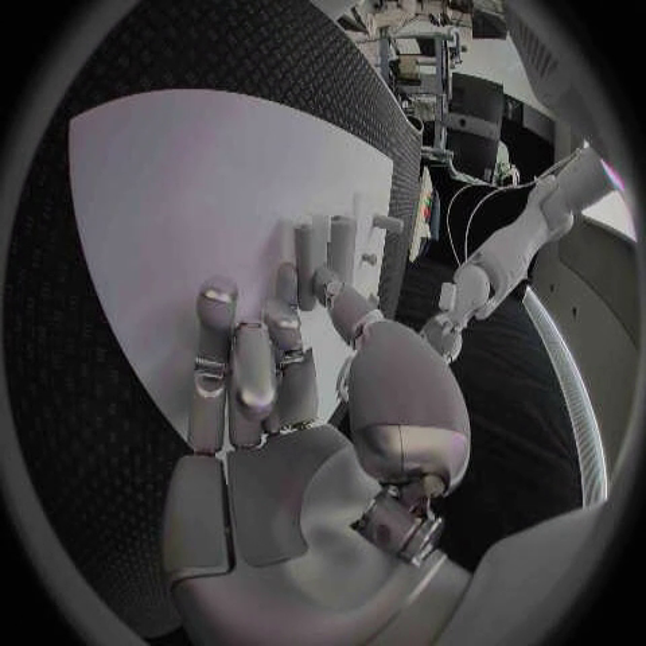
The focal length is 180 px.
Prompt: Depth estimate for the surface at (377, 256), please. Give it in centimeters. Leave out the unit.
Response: 30.9

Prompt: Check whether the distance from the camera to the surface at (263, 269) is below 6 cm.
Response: no

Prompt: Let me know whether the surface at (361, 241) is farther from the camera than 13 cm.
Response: yes

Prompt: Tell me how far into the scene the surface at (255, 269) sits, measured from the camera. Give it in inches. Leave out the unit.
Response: 4.4

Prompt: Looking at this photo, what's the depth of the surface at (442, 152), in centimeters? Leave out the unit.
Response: 70.5

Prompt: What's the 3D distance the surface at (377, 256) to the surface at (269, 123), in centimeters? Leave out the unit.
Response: 26.5

